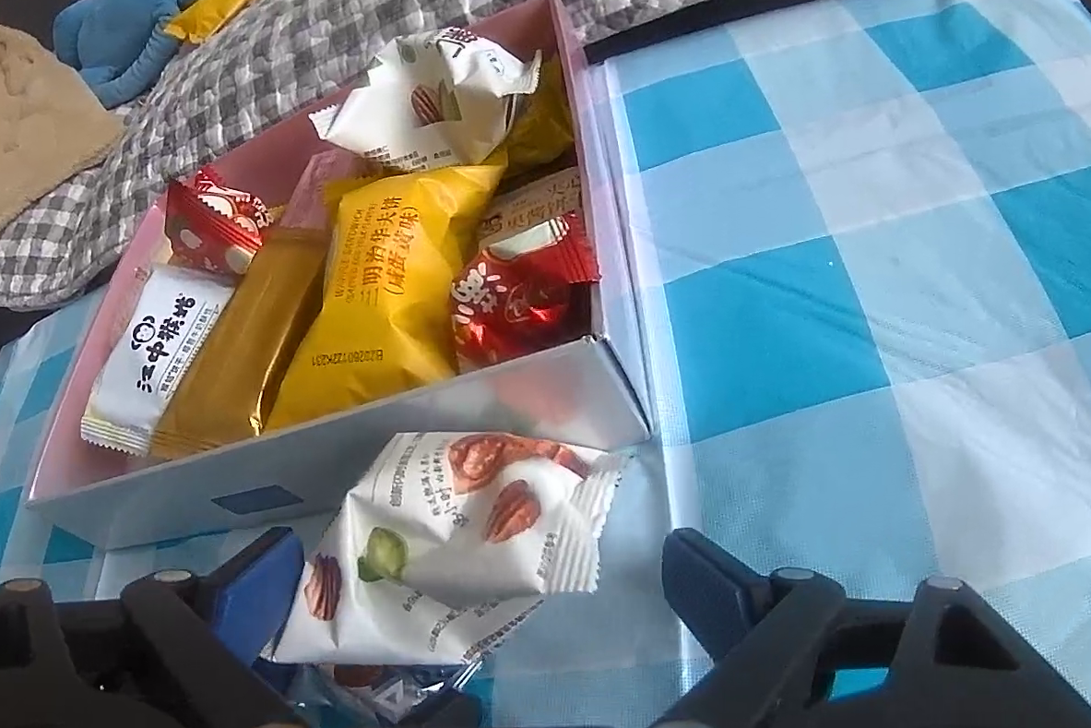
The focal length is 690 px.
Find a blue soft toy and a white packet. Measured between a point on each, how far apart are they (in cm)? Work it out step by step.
Blue soft toy: at (109, 34), depth ≈ 59.8 cm
White packet: at (452, 538), depth ≈ 13.5 cm
Difference across the image ≈ 56.9 cm
Depth difference = 59.8 - 13.5 = 46.3 cm
Straight-line distance = sqrt(difference across the image^2 + depth difference^2) = sqrt(56.9^2 + 46.3^2) = 73.4 cm
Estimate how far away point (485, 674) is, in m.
0.164
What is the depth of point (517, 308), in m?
0.170
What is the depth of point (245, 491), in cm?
20.6
